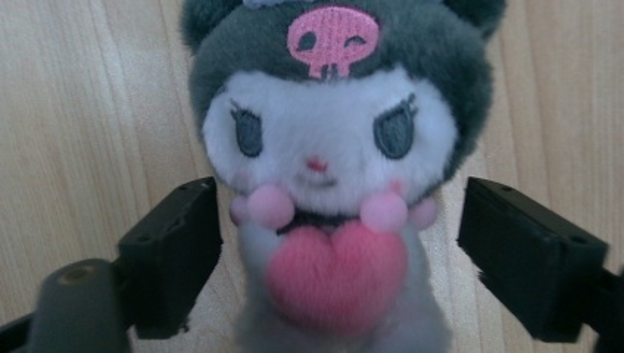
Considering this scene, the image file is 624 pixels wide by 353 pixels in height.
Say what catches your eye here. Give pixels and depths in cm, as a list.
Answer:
- plush toy [331,147]: 6.2 cm

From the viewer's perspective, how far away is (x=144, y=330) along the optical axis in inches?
2.60

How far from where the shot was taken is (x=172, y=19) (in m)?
0.11

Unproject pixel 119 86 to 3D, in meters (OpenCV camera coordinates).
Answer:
(-0.067, -0.032, 0.111)

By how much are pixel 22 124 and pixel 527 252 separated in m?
0.16

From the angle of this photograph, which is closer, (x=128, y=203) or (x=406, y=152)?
(x=406, y=152)

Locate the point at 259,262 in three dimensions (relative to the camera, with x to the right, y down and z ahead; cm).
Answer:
(-1.0, 1.7, 6.4)

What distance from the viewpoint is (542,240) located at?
6.3 cm

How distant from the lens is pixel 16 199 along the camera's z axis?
0.382ft

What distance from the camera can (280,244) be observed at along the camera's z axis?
0.208 ft

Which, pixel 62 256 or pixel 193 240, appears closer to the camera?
pixel 193 240

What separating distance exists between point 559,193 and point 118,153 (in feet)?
0.52

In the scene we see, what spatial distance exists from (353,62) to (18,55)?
121mm

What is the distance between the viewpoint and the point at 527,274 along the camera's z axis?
6.8cm

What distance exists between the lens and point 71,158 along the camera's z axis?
114mm

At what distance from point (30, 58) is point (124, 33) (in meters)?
0.03

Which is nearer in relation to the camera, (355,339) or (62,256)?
(355,339)

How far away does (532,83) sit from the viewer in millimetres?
110
